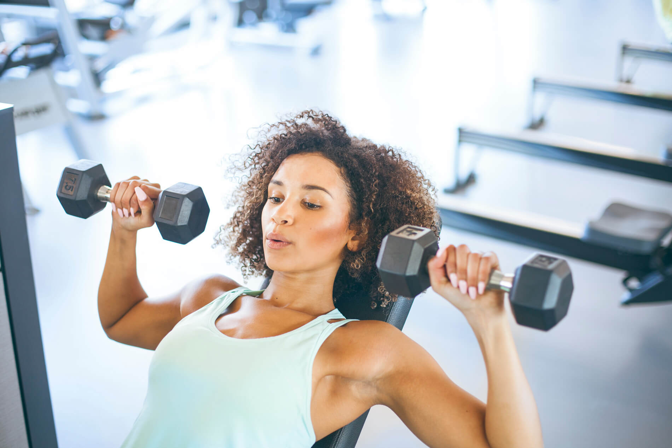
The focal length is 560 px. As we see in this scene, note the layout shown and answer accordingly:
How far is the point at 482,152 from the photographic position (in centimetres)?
389

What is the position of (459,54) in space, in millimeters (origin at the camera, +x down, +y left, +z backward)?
(-1774, -1293, -5891)

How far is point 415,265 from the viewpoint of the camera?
87cm

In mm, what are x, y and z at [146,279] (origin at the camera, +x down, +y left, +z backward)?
(257, 875, -2600)

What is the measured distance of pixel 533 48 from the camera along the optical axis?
5.94m

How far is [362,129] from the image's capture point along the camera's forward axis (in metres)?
4.09

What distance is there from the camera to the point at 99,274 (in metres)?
2.61

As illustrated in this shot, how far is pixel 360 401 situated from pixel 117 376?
4.23 feet

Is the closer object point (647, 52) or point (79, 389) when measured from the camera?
point (79, 389)

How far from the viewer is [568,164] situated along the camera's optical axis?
3.16m

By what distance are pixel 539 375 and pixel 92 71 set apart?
12.4ft

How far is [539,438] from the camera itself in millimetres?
898

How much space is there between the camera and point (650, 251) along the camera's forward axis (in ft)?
6.59

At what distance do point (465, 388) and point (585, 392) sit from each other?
41 centimetres

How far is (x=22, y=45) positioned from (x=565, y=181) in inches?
129

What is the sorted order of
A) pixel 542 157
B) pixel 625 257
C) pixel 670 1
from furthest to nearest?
pixel 542 157 → pixel 625 257 → pixel 670 1

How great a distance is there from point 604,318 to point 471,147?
2022 mm

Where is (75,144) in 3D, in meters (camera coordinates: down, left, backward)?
(-0.49, 1.61, -3.48)

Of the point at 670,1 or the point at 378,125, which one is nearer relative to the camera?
the point at 670,1

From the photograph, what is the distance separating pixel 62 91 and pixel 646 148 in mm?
3835

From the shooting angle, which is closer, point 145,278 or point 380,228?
point 380,228

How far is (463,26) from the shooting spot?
6.87 m

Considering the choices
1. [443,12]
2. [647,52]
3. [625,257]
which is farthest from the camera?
[443,12]
